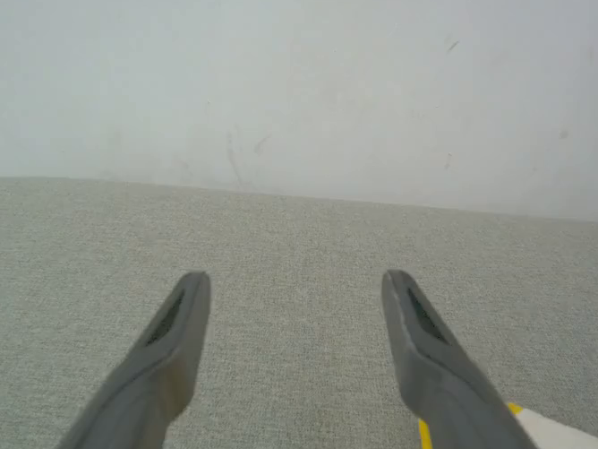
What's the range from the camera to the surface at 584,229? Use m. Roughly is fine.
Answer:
Approximately 0.39 meters.
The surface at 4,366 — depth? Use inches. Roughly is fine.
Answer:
About 9 inches from the camera.
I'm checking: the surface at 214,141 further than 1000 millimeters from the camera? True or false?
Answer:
false
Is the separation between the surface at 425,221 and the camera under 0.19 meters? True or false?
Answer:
false
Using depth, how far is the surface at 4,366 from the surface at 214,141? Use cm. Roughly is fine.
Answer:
~37 centimeters
